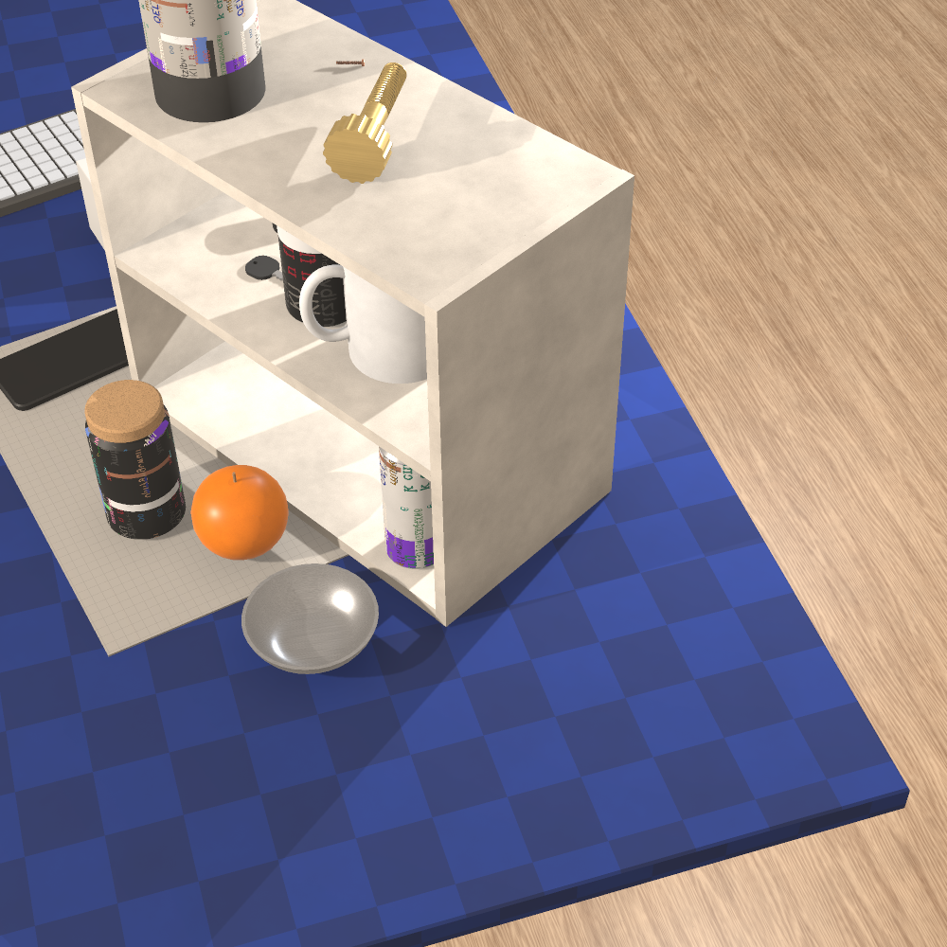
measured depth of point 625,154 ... 302 centimetres
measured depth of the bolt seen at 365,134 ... 123 centimetres
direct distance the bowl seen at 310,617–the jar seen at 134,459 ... 20 centimetres
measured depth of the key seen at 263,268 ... 145 centimetres
